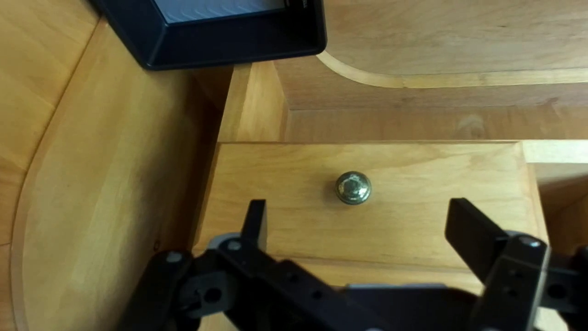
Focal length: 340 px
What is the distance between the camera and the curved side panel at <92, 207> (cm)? Maybe 26.2 centimeters.
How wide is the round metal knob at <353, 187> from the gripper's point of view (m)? 0.022 meters wide.
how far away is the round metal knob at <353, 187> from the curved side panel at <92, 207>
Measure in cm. Estimated: 20.2 centimeters.
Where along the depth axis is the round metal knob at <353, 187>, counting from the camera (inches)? 8.1 inches or so.
